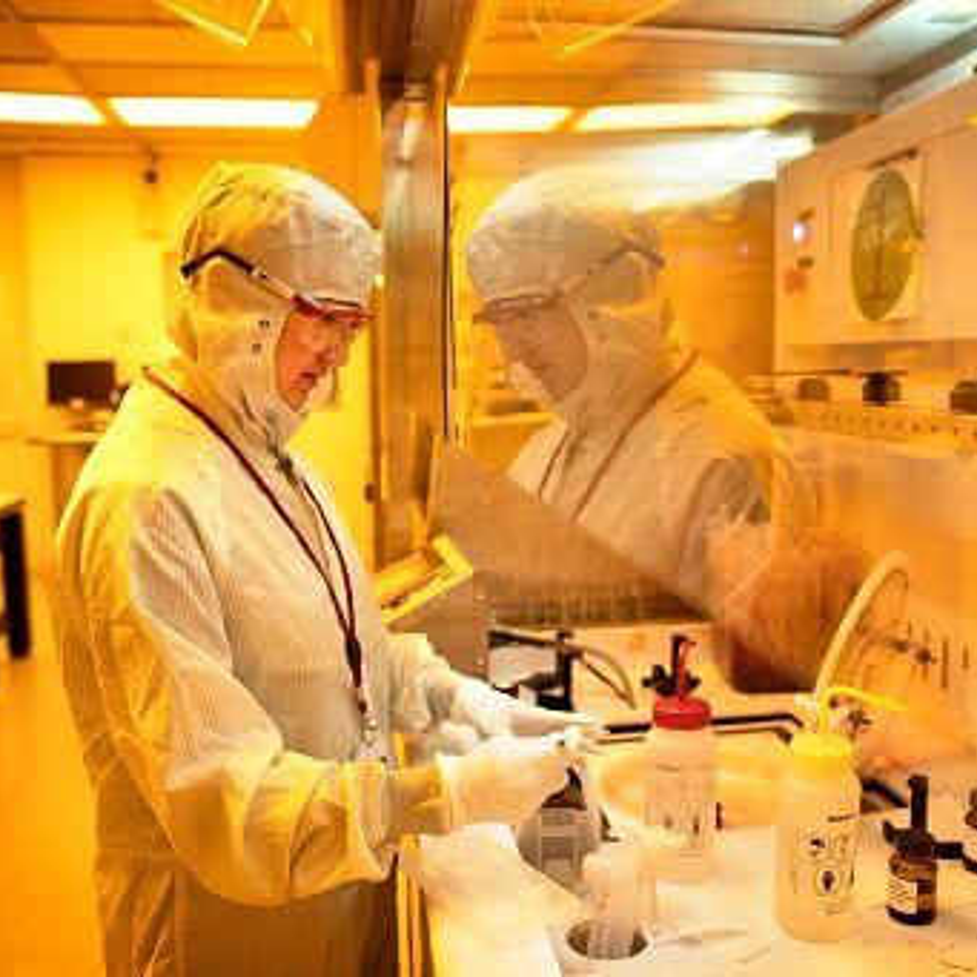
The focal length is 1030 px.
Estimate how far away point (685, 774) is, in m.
1.17
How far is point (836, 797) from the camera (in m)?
1.01
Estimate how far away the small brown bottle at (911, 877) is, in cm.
104.0
